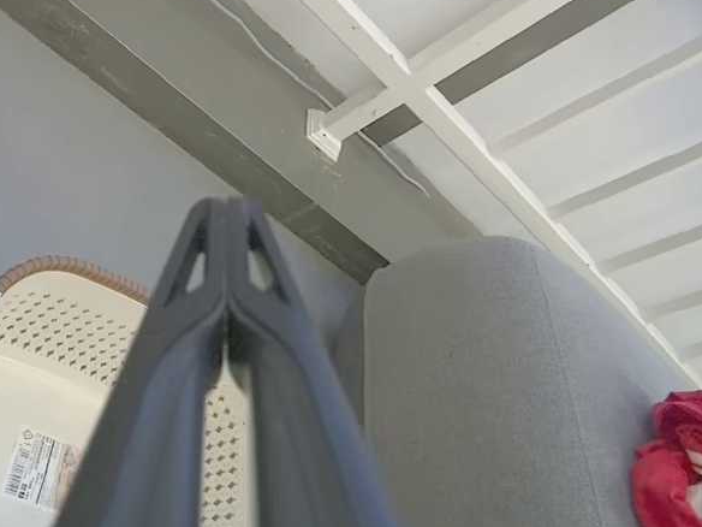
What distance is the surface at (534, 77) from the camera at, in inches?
approximately 43.6 in
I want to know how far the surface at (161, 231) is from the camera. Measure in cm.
approximately 69.3 cm
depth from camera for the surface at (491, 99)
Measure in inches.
approximately 45.0 in
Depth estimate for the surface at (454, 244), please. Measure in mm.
approximately 787 mm
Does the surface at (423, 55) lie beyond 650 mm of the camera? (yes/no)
yes
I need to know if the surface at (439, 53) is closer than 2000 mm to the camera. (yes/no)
yes
